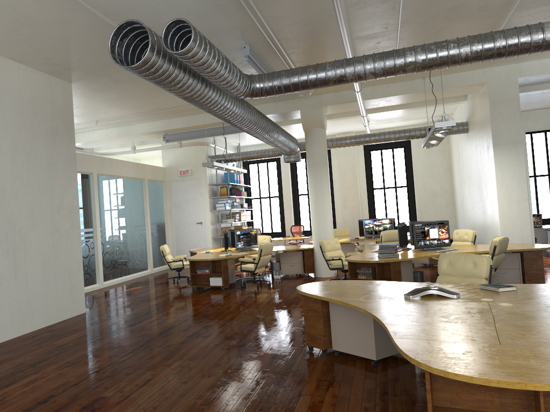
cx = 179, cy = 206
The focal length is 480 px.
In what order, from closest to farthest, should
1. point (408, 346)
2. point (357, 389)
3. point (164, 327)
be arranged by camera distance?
1. point (408, 346)
2. point (357, 389)
3. point (164, 327)

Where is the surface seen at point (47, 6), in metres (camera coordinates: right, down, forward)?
(-1.66, -2.50, 5.97)

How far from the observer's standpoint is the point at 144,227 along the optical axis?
49.4ft

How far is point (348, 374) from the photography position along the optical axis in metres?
4.78

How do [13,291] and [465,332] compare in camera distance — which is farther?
[13,291]

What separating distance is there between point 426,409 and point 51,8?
592 centimetres

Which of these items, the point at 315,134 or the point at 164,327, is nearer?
the point at 164,327

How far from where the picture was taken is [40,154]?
8246 millimetres

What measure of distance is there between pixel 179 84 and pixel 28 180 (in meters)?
3.36

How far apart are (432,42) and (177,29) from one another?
18.0 feet

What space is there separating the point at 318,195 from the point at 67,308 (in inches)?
261

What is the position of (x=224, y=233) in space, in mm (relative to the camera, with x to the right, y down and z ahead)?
(1132, 705, 12146)

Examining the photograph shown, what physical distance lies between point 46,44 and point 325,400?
6103 mm

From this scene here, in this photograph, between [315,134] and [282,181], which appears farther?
[282,181]

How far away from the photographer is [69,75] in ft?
28.7

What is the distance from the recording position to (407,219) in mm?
24161

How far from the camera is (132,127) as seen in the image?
13505 millimetres

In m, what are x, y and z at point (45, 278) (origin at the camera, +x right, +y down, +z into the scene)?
(-2.29, 1.24, 8.16)

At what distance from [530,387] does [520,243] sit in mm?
9230

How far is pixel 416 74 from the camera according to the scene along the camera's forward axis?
10240 millimetres

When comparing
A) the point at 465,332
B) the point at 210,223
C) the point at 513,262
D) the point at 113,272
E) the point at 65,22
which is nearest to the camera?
the point at 465,332

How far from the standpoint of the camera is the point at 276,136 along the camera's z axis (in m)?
11.1

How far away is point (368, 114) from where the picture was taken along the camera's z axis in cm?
1359
